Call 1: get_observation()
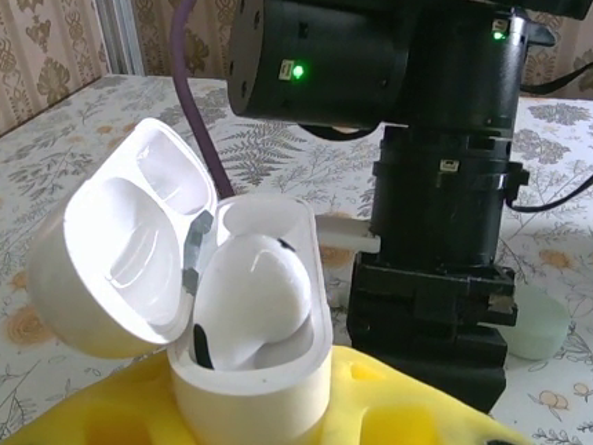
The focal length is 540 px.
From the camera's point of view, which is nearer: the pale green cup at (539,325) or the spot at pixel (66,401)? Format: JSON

{"answer": "spot at pixel (66,401)"}

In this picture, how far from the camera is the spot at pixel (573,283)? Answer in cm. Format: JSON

{"answer_cm": 38.5}

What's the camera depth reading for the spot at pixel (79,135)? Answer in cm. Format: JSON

{"answer_cm": 62.5}

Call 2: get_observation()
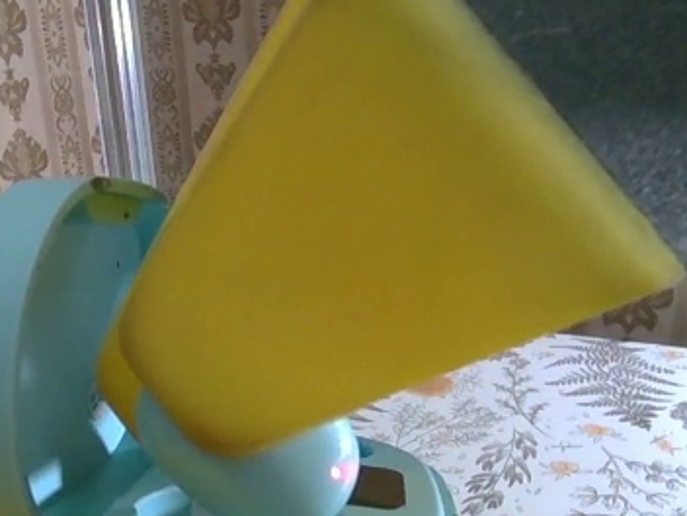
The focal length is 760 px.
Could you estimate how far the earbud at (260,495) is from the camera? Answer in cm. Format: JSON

{"answer_cm": 6.3}

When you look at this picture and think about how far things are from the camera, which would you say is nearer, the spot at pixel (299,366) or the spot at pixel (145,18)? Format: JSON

{"answer": "spot at pixel (299,366)"}

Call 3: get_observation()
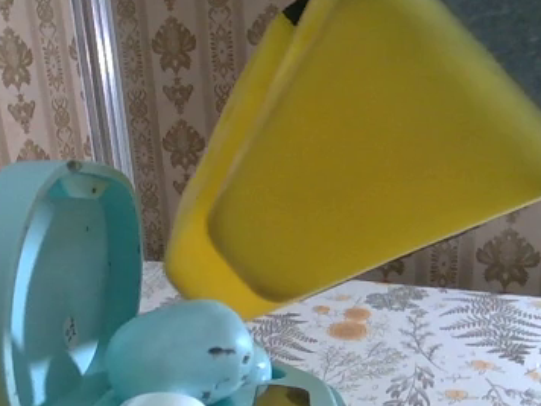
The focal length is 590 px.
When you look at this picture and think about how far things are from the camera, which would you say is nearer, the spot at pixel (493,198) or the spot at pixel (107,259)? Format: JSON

{"answer": "spot at pixel (493,198)"}

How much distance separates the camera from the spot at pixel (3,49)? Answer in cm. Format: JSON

{"answer_cm": 70.3}

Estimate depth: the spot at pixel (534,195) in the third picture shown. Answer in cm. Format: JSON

{"answer_cm": 6.7}

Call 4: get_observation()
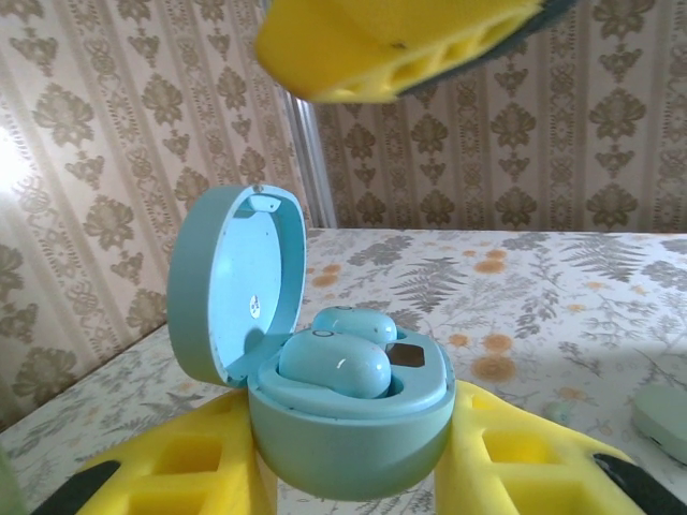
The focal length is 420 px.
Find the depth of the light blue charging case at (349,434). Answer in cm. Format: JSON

{"answer_cm": 6.2}

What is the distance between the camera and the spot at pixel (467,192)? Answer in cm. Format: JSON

{"answer_cm": 74.7}

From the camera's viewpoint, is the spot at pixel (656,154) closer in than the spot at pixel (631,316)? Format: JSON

{"answer": false}

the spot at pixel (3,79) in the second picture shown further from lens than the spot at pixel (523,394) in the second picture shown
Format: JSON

{"answer": true}

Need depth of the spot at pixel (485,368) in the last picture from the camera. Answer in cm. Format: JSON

{"answer_cm": 39.2}

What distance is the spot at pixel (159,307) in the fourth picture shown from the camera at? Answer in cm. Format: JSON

{"answer_cm": 60.9}

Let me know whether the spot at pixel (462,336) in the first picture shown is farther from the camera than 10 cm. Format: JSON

{"answer": true}

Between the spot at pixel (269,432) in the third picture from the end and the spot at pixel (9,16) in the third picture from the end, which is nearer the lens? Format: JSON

{"answer": "spot at pixel (269,432) in the third picture from the end"}

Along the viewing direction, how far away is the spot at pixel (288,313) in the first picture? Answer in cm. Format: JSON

{"answer_cm": 7.0}

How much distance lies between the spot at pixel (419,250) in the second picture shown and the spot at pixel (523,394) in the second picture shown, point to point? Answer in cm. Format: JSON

{"answer_cm": 57.2}

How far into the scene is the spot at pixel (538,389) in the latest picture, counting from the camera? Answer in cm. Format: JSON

{"answer_cm": 35.5}

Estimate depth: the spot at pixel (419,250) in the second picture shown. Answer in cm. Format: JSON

{"answer_cm": 5.3}

